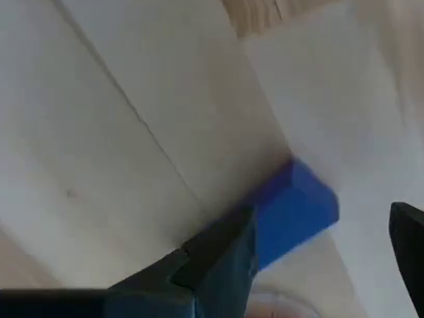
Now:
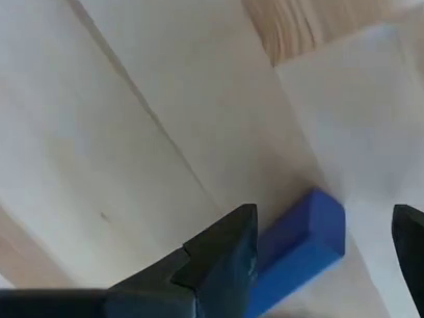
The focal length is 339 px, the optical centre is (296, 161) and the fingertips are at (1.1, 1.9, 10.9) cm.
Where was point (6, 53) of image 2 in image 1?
out of view
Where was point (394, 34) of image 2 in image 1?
[355, 9]
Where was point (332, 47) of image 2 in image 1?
[297, 20]
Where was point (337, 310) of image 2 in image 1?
[304, 282]
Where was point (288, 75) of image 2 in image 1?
[255, 48]
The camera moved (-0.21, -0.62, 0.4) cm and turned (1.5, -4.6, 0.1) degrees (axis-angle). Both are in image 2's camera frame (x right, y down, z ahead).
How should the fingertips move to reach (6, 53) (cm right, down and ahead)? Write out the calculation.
Same point in image 1: out of view, so can't triangulate
Depth ≈ 10.7 cm
Right of the camera = (x - centre x) × depth / focal length = (6 - 296) × 10.7 / 339 = -9.2 cm
Down from the camera = (y - centre y) × depth / focal length = (53 - 161) × 10.7 / 339 = -3.4 cm
Offset = (right, down, depth) - fingertips = (-9.2, -3.4, 10.7) - (1.1, 1.9, 10.9) = (-10.3, -5.3, -0.2) cm
Between the fingers? no
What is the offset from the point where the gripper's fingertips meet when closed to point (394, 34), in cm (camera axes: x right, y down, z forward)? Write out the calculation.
Same point in image 1: (355, 9)
Lens distortion: small
With the camera's turn undone = (355, 9) rotated by (-1.5, 4.6, -0.1) degrees = (382, 17)
Disparity in y = 17 - 34 = -17 px
Pixels from centre = 17 - 161 = -144 px
Depth = (focal length × move down - pixels from centre × move ahead) / disparity = (339 × (-0.62) - (-144) × 0.4) / (-17) = (-210.18 - (-57.6)) / (-17) = -152.58 / (-17) = 9.0 cm
Right of the camera = (x - centre x) × depth / focal length = (394 - 296) × 9.0 / 339 = 2.6 cm
Down from the camera = (y - centre y) × depth / focal length = (34 - 161) × 9.0 / 339 = -3.4 cm
Offset = (right, down, depth) - fingertips = (2.6, -3.4, 9.0) - (1.1, 1.9, 10.9) = (1.5, -5.3, -1.9) cm
Between the fingers? no
